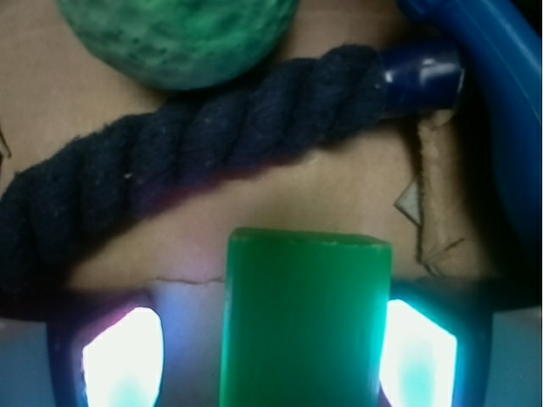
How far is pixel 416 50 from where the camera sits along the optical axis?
0.145ft

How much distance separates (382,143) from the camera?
0.061 metres

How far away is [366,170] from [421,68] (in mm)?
23

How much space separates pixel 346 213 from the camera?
6.0 centimetres

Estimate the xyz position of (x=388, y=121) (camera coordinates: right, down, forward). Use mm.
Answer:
(29, -19, 61)

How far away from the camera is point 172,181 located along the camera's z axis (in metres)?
0.050

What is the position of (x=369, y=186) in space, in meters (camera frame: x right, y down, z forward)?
(0.024, -0.005, 0.060)

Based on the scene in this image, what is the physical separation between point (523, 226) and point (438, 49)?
0.102 feet

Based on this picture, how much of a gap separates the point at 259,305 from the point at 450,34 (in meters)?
0.056

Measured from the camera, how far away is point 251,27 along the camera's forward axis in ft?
0.125

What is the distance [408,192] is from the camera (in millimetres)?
60

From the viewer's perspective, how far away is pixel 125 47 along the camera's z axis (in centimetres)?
3.6

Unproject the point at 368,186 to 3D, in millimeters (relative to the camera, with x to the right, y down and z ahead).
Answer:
(24, -5, 60)

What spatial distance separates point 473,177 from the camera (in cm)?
6.0

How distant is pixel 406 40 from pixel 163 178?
0.059m

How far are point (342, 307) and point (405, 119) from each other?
0.043m

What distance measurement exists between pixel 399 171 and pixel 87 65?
0.231 ft

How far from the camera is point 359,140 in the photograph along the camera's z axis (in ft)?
0.198
